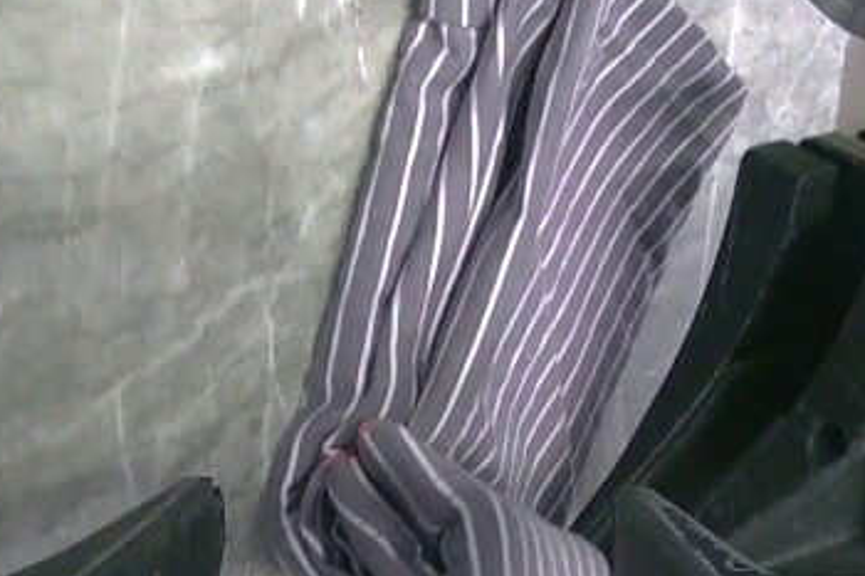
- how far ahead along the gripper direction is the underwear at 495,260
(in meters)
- 0.081 meters more.
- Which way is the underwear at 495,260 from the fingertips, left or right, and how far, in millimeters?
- 14 millimeters to the right, roughly.
